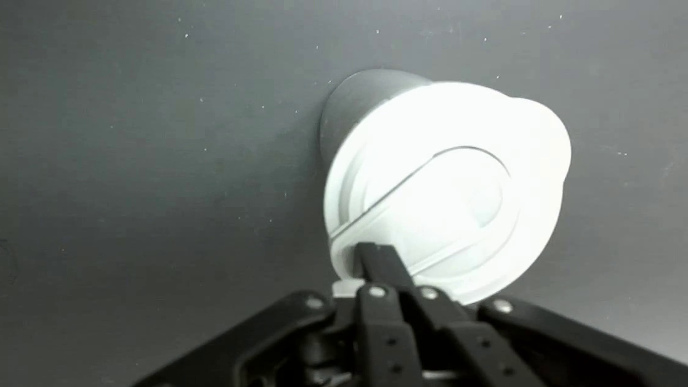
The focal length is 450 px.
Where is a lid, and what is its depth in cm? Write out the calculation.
Location: (448, 164)
Edges: (330, 165), (558, 212)
Apparent size = sqrt((558 - 330)**2 + (212 - 165)**2) = 233 px
Real size ~ 8.5 cm
Depth = focal length * real size / apparent size = 450 * 8.5 / 233 = 16.4 cm
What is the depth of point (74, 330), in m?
0.47
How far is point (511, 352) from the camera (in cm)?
9.5
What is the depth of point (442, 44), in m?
0.36
